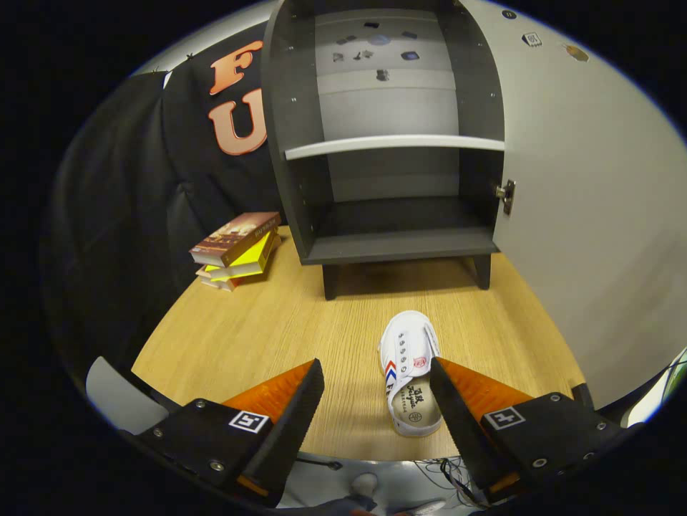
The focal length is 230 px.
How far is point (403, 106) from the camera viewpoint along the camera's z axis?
45.4 cm

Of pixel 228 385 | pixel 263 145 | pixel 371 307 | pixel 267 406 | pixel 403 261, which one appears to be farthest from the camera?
pixel 263 145

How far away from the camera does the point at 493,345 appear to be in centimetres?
30.0

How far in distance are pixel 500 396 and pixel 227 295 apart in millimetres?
610

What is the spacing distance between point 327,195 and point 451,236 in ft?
1.092

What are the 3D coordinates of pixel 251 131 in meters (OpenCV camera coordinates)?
(-0.353, -0.522, 0.688)

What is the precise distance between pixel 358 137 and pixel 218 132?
61.2 cm

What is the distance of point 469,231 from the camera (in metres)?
0.416

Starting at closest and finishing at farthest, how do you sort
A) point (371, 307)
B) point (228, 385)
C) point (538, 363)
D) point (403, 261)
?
1. point (538, 363)
2. point (228, 385)
3. point (371, 307)
4. point (403, 261)

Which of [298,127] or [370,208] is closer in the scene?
[298,127]

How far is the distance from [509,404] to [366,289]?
430 mm

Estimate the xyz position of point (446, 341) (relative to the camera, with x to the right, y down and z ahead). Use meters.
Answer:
(0.166, 0.157, 0.334)

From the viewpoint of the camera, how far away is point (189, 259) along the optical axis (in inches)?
35.45

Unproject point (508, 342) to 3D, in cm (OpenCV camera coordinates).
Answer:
(27.1, 16.2, 29.6)

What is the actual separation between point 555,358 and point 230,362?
0.575m

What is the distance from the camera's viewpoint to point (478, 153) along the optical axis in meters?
0.378

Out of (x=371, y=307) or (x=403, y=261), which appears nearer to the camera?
(x=371, y=307)

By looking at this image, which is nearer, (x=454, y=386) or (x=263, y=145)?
(x=454, y=386)

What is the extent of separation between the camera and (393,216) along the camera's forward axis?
530mm

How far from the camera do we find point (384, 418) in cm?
23.5

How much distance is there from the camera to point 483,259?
1.336 feet

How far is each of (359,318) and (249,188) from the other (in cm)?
73.7

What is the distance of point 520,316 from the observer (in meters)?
0.337
